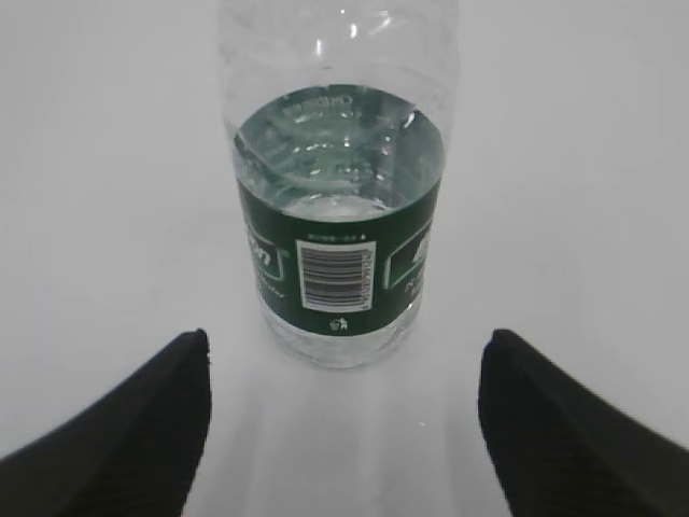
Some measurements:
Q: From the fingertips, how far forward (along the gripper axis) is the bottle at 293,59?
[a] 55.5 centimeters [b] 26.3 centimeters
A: b
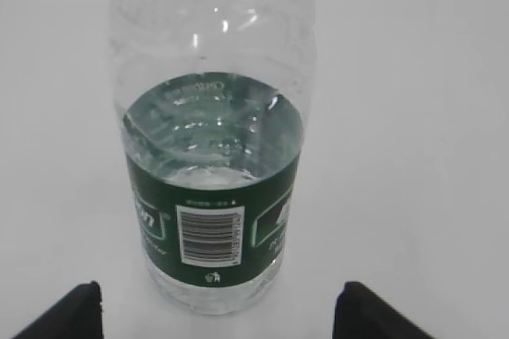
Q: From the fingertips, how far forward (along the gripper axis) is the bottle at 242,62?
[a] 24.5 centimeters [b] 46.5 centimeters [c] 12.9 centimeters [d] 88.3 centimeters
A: a
